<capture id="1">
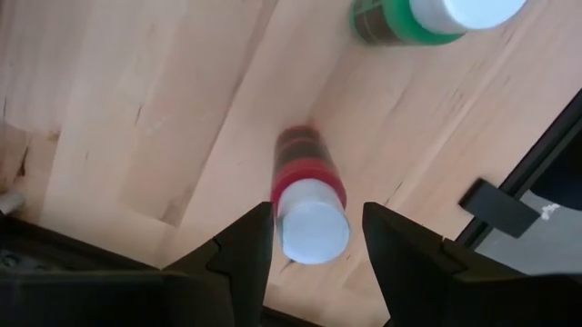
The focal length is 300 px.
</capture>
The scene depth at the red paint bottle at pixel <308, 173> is 4.9 inches.
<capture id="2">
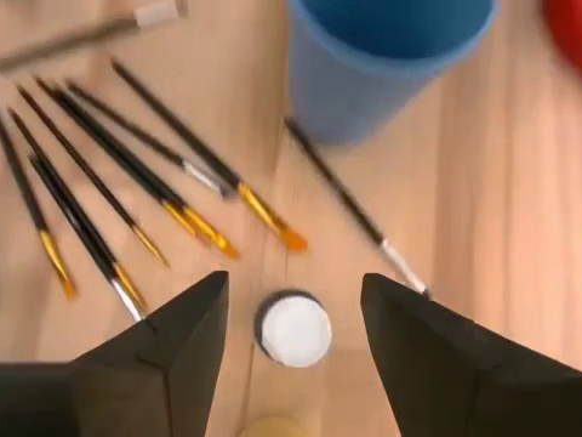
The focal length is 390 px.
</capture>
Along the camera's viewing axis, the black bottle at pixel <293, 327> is 5.9 inches out.
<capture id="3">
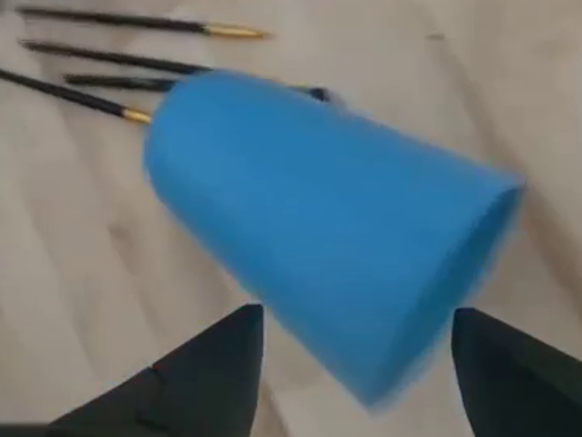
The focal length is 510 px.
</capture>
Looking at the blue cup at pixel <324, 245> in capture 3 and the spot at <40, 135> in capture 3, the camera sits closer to the blue cup at pixel <324, 245> in capture 3.
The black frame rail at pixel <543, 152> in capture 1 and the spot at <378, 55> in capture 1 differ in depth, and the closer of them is the spot at <378, 55> in capture 1.
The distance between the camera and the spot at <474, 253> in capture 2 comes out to 10.5 inches.
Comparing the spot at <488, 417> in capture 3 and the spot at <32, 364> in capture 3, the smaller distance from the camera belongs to the spot at <488, 417> in capture 3.
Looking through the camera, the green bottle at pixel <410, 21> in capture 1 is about 4.0 inches away.
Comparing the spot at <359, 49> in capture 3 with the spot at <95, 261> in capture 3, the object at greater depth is the spot at <95, 261> in capture 3.
